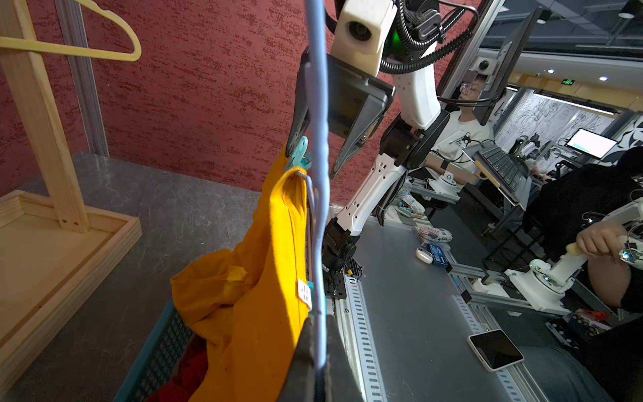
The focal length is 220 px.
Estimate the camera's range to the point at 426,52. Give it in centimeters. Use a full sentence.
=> The estimated depth of the point at 426,52 from the camera is 30.6 centimeters.
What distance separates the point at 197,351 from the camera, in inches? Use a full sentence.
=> The range from the camera to the point at 197,351 is 13.3 inches.
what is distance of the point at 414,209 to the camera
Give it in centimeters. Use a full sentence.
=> Measured from the camera, the point at 414,209 is 108.8 centimeters away.
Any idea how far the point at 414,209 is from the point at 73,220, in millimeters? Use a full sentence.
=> In the real scene, the point at 414,209 and the point at 73,220 are separated by 1156 millimeters, point to point.
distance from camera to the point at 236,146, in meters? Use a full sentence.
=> Seen from the camera, the point at 236,146 lies at a depth of 0.781 meters.
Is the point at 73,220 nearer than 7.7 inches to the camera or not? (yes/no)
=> No
